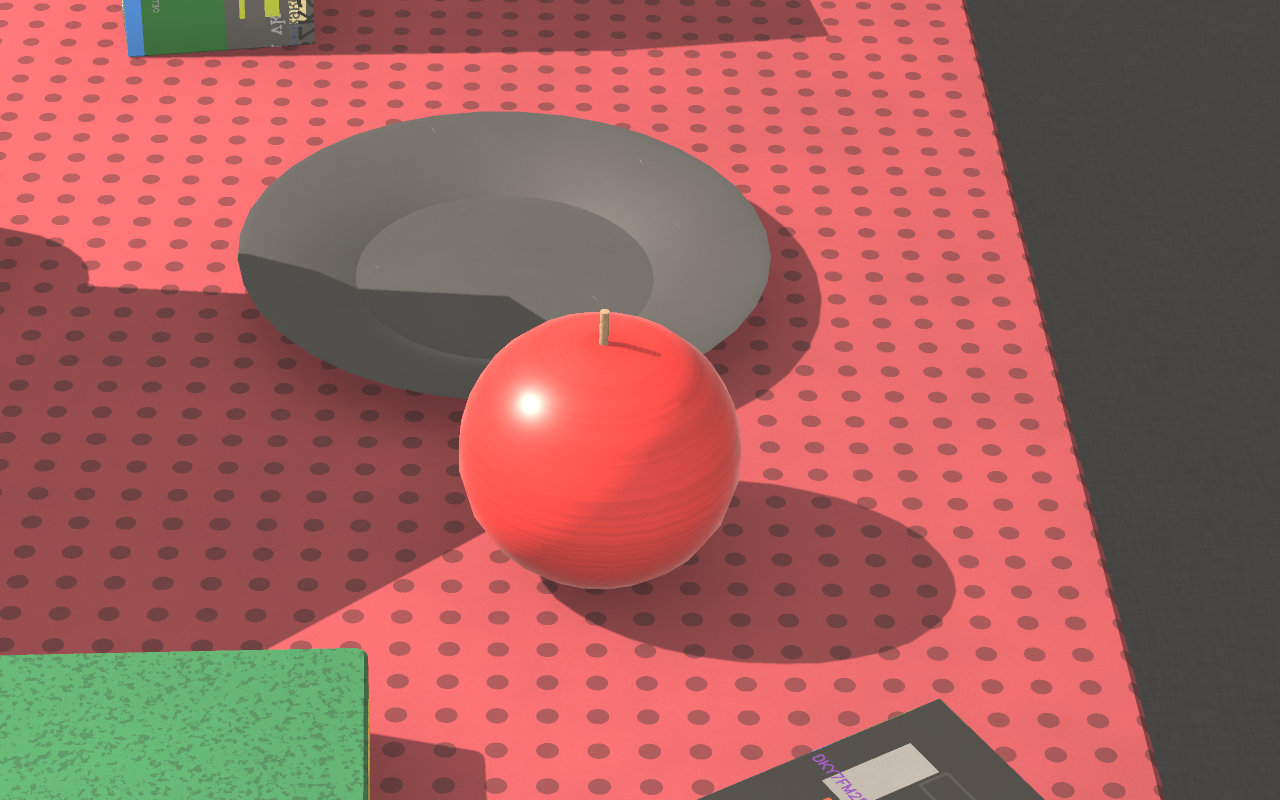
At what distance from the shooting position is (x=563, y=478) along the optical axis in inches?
29.63

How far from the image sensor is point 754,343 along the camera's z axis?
35.29 inches

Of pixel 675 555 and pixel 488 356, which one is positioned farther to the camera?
pixel 488 356

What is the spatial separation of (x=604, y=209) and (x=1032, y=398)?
0.161 m

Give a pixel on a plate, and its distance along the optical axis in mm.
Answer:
(494, 243), 930 mm

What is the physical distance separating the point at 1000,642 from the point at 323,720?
193 millimetres

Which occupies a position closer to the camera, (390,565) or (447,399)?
(390,565)

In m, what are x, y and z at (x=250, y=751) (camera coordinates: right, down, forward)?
(-0.094, 0.085, 0.696)

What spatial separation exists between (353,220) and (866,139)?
0.615 ft

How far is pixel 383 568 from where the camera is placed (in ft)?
2.627

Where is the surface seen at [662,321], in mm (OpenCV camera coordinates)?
(7, -24, 887)

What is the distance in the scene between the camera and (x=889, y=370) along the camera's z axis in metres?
0.887

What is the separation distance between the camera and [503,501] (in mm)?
763

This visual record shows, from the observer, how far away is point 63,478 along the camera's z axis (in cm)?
82.8

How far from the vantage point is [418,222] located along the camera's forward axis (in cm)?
93.9

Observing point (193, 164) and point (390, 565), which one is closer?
point (390, 565)

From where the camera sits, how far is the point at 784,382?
880 millimetres

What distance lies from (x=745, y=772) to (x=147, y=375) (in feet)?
0.797
